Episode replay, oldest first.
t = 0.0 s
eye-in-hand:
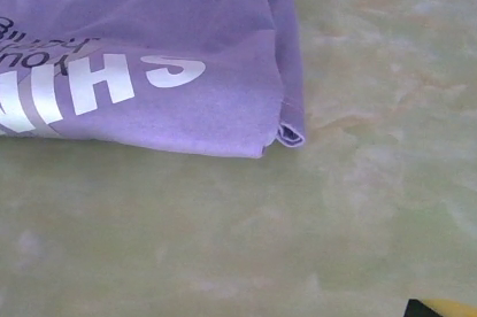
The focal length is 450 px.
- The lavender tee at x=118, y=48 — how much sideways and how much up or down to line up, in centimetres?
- left 3.1cm and up 0.9cm
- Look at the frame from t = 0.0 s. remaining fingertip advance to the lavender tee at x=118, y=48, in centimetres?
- 14.5cm
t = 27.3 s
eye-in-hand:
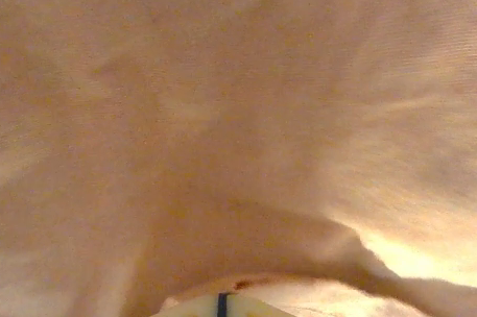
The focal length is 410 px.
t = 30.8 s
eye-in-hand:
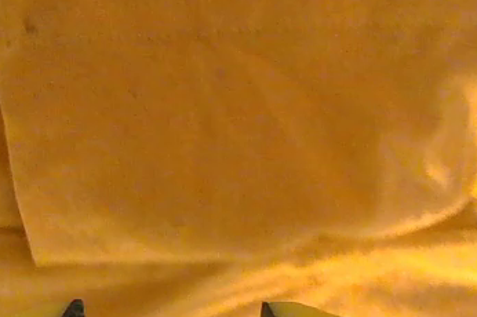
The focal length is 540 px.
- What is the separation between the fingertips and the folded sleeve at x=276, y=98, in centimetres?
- 5.6cm
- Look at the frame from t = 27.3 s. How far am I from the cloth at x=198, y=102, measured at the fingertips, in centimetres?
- 4.5cm
